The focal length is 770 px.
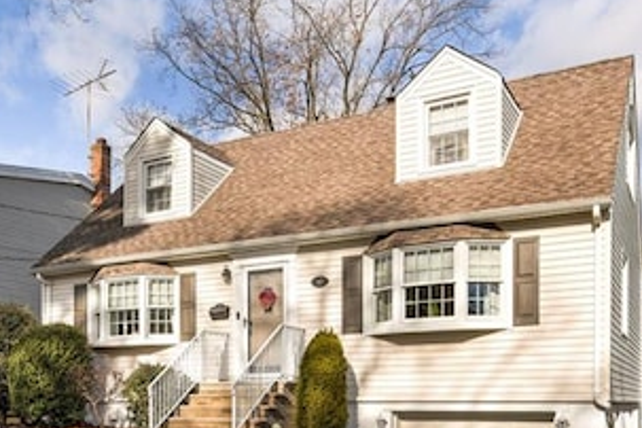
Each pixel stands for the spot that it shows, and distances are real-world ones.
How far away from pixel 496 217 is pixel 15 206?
14.7m

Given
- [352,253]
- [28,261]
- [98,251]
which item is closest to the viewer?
[352,253]

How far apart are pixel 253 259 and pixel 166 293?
2.12m

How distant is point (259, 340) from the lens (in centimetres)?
1451

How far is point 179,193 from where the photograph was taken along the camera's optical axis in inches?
661

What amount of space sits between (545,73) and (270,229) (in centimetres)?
613

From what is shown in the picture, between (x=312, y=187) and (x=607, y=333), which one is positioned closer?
(x=607, y=333)

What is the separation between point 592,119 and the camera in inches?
543

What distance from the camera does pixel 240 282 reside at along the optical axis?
14761 mm

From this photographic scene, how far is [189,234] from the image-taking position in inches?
617

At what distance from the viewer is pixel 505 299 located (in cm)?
1217

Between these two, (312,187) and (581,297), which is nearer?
(581,297)

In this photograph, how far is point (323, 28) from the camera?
2998 cm

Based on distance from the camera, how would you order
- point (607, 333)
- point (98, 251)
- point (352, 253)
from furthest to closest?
point (98, 251) > point (352, 253) > point (607, 333)

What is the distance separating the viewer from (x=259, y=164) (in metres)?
17.5

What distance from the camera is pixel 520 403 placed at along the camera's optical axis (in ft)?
39.1

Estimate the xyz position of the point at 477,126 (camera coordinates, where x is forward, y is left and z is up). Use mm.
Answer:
(13882, -2698, 1493)

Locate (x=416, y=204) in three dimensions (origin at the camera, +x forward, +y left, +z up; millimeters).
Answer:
(13447, -1612, 139)

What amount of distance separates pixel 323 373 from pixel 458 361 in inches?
87.0

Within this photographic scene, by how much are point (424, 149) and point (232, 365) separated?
5421 millimetres

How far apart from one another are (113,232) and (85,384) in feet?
12.0

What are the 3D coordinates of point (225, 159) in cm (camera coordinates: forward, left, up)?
(1780, 220, 122)

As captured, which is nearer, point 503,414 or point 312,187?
point 503,414
